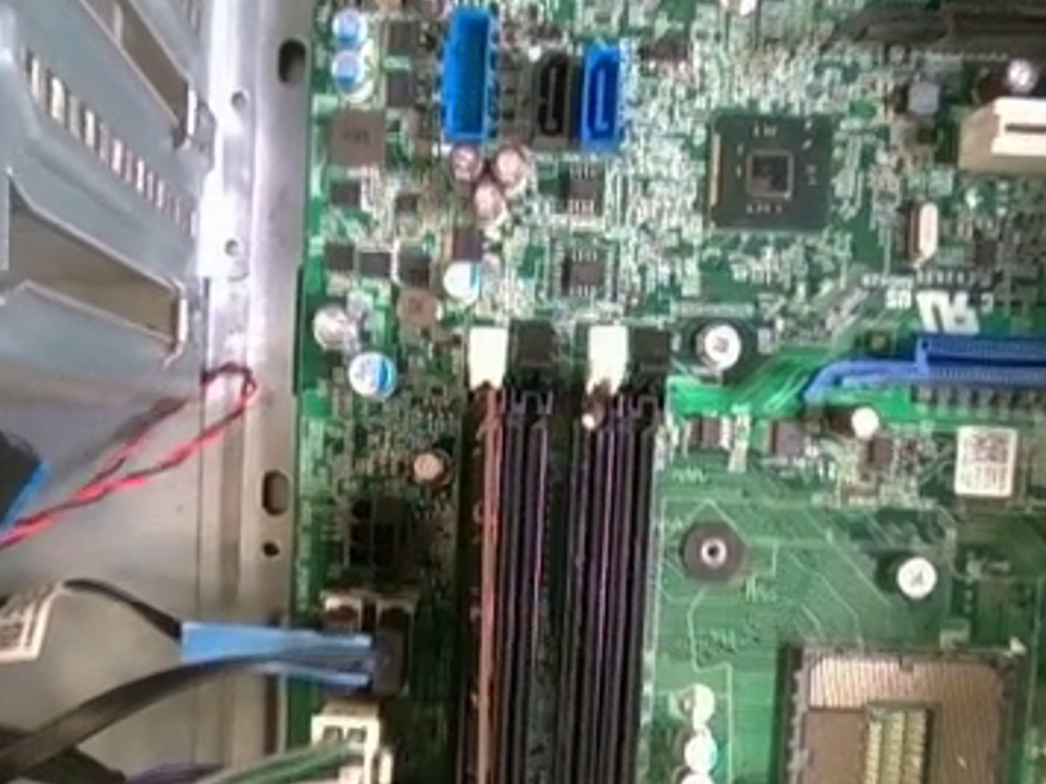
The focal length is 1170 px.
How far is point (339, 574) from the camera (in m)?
0.222
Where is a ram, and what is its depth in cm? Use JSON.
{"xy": [489, 656], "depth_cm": 21.5}
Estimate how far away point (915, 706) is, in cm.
22.3
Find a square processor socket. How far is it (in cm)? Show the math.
Pixel: (894, 776)
Opposite edges: (793, 757), (1004, 764)
Size in the image = sqrt((1004 - 793)^2 + (764 - 757)^2) = 211 px
Real size: about 4.1 cm
Depth = focal length * real size / size in the image = 1170 * 4.1 / 211 = 22.7 cm
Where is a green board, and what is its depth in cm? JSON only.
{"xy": [791, 189], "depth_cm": 21.6}
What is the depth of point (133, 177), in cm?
17.0
